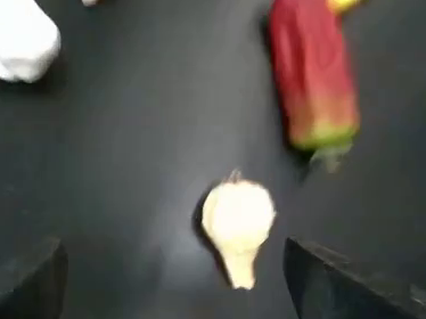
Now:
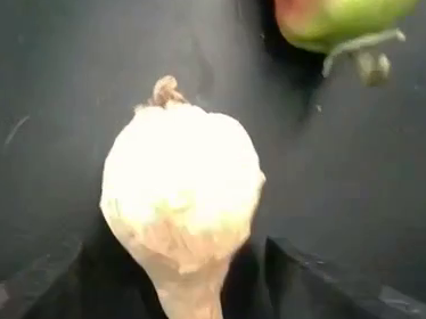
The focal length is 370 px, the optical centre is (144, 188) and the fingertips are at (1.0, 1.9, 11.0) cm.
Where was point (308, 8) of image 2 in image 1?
[303, 131]
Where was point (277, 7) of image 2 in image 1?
[290, 124]
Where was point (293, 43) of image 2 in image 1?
[295, 147]
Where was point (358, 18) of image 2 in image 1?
[326, 141]
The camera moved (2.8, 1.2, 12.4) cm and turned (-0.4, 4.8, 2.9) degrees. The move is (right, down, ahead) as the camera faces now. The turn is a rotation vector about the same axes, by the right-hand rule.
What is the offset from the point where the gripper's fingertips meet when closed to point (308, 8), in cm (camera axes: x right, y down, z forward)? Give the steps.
Same point in image 1: (303, 131)
Lens distortion: small
Without the rotation = (303, 131) rotated by (0.4, -4.8, -2.9) degrees = (265, 123)
Parallax in y = 123 - 8 = 115 px
Pixels from centre = 123 - 188 = -65 px
Depth = (focal length × move down - pixels from centre × move ahead) / parallax = (370 × 1.2 - (-65) × 12.4) / 115 = (444 - (-806)) / 115 = 1250 / 115 = 10.9 cm
Right of the camera = (x - centre x) × depth / focal length = (308 - 144) × 10.9 / 370 = 4.8 cm
Down from the camera = (y - centre y) × depth / focal length = (8 - 188) × 10.9 / 370 = -5.3 cm
Offset = (right, down, depth) - fingertips = (4.8, -5.3, 10.9) - (1.0, 1.9, 11.0) = (3.8, -7.2, -0.1) cm
Is that point where the fingertips would close? no
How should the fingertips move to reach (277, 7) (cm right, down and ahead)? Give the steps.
Same point in image 1: (290, 124)
Lens distortion: small
Without the rotation = (290, 124) rotated by (0.4, -4.8, -2.9) degrees = (252, 117)
Parallax in y = 117 - 7 = 110 px
Pixels from centre = 117 - 188 = -71 px
Depth = (focal length × move down - pixels from centre × move ahead) / parallax = (370 × 1.2 - (-71) × 12.4) / 110 = (444 - (-880.4)) / 110 = 1324.4 / 110 = 12.0 cm
Right of the camera = (x - centre x) × depth / focal length = (277 - 144) × 12.0 / 370 = 4.3 cm
Down from the camera = (y - centre y) × depth / focal length = (7 - 188) × 12.0 / 370 = -5.9 cm
Offset = (right, down, depth) - fingertips = (4.3, -5.9, 12.0) - (1.0, 1.9, 11.0) = (3.3, -7.8, 1.0) cm
Is that point where the fingertips would close? no
